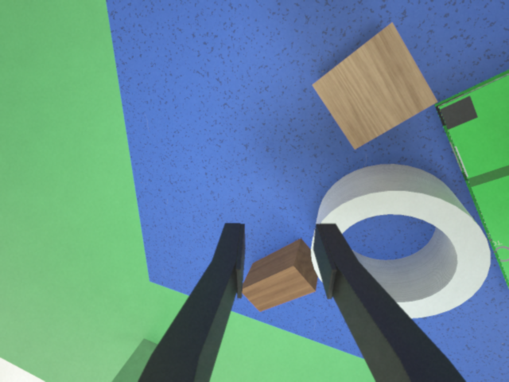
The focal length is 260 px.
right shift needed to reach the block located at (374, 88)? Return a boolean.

True

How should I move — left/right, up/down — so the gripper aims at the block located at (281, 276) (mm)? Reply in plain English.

The planar move that aligns the end effector with the block located at (281, 276) is 10 millimetres to the right and 92 millimetres down.

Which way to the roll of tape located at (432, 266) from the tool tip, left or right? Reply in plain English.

To center on the roll of tape located at (432, 266), the arm must translate right.

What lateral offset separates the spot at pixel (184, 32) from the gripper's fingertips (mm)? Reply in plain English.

For the fingers to line up with the spot at pixel (184, 32), the hand should shift 70 millimetres to the left.

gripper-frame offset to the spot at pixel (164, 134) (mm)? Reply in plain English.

Expressed in the hand's own frame, the displacement to the spot at pixel (164, 134) is 103 millimetres to the left, 15 millimetres up and 143 millimetres forward.

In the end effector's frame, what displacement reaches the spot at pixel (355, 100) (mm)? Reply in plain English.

In the end effector's own frame, reaching the spot at pixel (355, 100) takes a move of 43 millimetres to the right, 58 millimetres up and 49 millimetres forward.

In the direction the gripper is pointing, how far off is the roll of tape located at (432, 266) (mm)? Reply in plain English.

Moving straight along its axis, the tool tip reaches the level of the roll of tape located at (432, 266) after 47 millimetres.

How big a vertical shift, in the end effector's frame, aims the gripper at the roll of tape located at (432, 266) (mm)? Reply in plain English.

The gripper's vertical error to the roll of tape located at (432, 266), expressed in its own frame, is 61 millimetres down.

